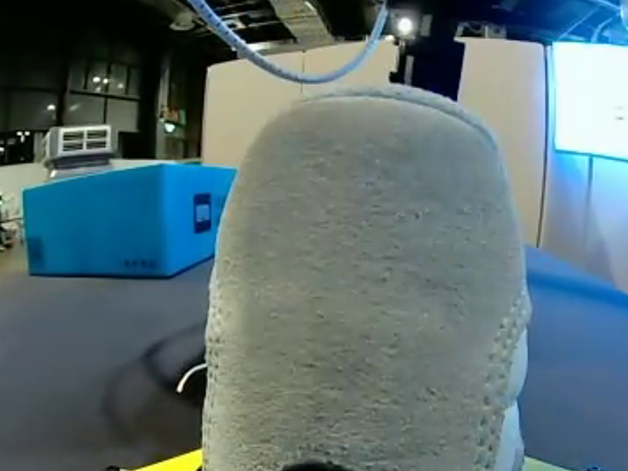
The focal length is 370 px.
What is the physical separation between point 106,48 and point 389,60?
5.425 m

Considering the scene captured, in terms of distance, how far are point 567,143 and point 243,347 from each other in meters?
2.122

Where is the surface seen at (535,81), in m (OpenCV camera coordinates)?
(1.259, -1.000, 1.813)

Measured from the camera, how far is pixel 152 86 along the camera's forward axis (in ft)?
19.747

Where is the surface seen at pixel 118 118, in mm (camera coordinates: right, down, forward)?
(-3348, -2154, 5585)

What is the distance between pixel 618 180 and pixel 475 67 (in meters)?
1.130

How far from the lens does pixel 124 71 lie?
551.9 cm

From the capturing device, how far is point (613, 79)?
1348mm

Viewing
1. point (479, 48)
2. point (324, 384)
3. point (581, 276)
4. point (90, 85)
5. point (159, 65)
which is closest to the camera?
point (324, 384)

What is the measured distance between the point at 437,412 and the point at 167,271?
43.7cm

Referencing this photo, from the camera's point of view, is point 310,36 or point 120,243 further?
point 310,36

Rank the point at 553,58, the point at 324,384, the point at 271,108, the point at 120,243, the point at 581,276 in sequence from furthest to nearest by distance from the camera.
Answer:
the point at 271,108 → the point at 553,58 → the point at 581,276 → the point at 120,243 → the point at 324,384

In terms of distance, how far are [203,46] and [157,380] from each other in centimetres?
726.9

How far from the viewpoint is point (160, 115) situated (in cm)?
589.7

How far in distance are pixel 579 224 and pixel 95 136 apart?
362.7 centimetres

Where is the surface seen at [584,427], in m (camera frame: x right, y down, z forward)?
(0.141, 0.094, 0.136)

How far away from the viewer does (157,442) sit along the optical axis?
0.461 feet

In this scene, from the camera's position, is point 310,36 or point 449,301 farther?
point 310,36

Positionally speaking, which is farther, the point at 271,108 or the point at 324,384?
the point at 271,108

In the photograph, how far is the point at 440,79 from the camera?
0.576 ft

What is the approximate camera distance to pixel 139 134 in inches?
226.30

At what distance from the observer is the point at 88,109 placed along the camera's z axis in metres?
5.058

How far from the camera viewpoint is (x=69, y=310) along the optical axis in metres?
0.322
